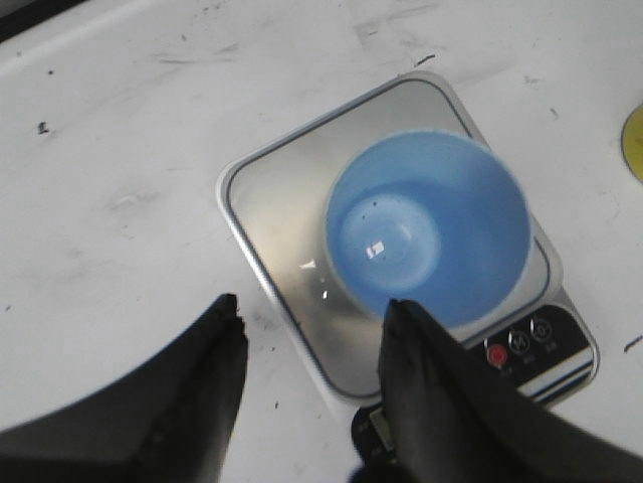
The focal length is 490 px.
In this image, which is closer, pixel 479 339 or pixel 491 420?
pixel 491 420

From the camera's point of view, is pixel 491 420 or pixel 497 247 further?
pixel 497 247

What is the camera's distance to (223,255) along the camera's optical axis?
291 millimetres

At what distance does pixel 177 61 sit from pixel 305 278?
16.0 centimetres

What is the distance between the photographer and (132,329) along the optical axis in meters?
0.283

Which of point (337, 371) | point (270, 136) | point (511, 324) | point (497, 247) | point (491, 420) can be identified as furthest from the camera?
point (270, 136)

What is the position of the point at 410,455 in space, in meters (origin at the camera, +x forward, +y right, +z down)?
(0.102, 0.018, 0.048)

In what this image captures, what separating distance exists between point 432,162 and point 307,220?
0.082 metres

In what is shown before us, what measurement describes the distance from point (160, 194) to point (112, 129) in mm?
50

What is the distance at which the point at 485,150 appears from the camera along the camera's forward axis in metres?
0.179

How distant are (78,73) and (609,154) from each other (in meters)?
0.330

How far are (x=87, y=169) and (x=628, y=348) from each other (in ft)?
1.105

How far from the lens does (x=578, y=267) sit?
11.74 inches

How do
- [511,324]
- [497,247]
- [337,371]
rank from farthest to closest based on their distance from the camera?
1. [511,324]
2. [337,371]
3. [497,247]

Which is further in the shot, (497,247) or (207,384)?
(497,247)

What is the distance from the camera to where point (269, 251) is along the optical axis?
254 millimetres

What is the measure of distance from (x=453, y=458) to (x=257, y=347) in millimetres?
215

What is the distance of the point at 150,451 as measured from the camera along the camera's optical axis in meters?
0.061

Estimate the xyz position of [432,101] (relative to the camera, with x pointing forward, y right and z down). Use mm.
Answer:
(269, 60, -64)

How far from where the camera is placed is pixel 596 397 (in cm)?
28.8

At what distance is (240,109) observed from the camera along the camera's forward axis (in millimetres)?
303

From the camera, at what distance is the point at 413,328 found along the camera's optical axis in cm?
10.3

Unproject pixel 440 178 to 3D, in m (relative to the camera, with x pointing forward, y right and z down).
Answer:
(0.202, 0.048, -0.017)
